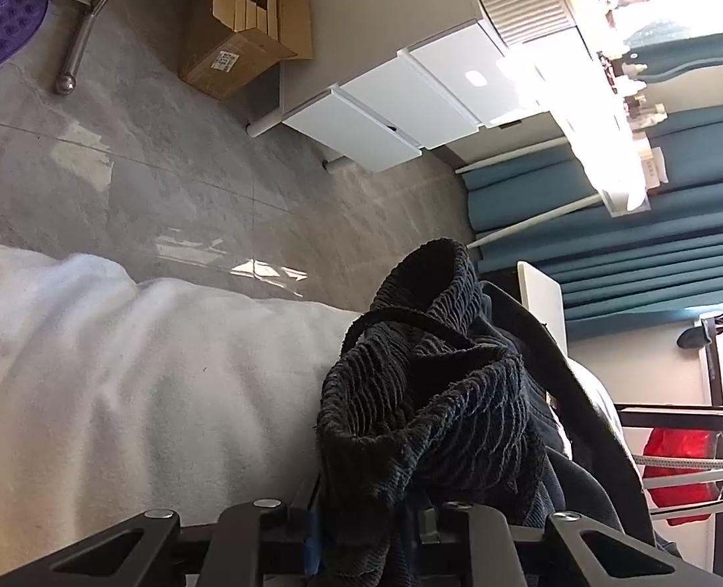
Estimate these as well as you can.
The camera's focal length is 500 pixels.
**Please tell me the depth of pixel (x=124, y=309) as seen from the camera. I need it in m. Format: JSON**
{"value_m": 0.192}

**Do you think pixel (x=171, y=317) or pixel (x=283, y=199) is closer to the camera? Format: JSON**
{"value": "pixel (x=171, y=317)"}

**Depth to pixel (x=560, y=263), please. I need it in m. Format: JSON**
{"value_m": 1.858}

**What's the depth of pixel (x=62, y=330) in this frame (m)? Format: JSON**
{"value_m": 0.157}

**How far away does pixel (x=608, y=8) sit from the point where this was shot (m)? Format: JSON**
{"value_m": 0.846}

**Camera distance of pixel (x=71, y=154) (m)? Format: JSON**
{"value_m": 0.770}

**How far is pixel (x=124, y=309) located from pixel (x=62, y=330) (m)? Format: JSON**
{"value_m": 0.037}

